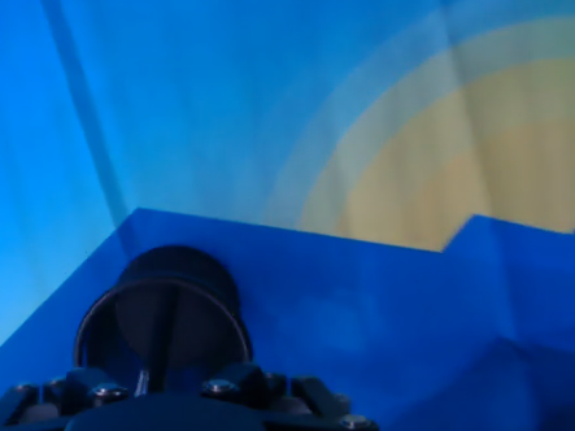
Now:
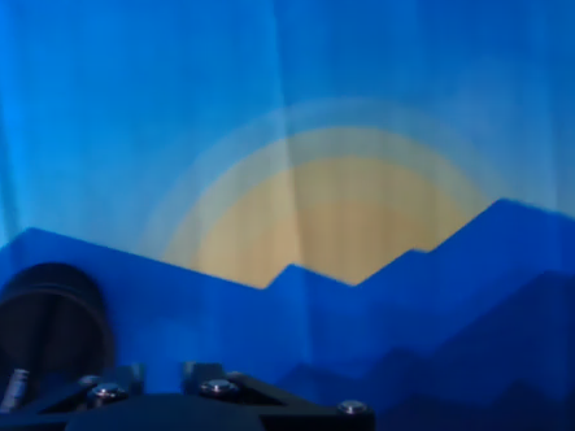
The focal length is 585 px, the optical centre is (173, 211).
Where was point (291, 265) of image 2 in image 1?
[475, 217]
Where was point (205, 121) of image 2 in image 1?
[334, 47]
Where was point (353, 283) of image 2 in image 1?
[566, 232]
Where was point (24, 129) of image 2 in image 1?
[114, 94]
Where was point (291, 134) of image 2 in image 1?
[453, 44]
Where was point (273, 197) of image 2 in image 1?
[437, 132]
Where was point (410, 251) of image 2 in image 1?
out of view
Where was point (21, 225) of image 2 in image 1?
[127, 207]
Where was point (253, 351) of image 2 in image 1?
[432, 331]
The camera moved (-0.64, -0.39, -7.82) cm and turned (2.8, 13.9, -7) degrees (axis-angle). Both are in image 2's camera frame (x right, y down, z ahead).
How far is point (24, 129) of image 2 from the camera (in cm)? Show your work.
Match in image 1: (114, 94)
Lens distortion: small
With the camera's turn undone = (114, 94) rotated by (-2.8, -13.9, 7) degrees = (-20, 103)
Shift in x = -20 - 24 = -44 px
Pixels from centre = -20 - 173 = -193 px
Depth = (focal length * move right - pixels from centre * move ahead) / shift = (585 * (-0.64) - (-193) * (-7.82)) / (-44) = (-374.4 - 1509.26) / (-44) = -1883.66 / (-44) = 42.8 cm
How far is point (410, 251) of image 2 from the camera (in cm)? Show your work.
Match in image 1: out of view, so can't triangulate
Estimated depth: about 48.3 cm
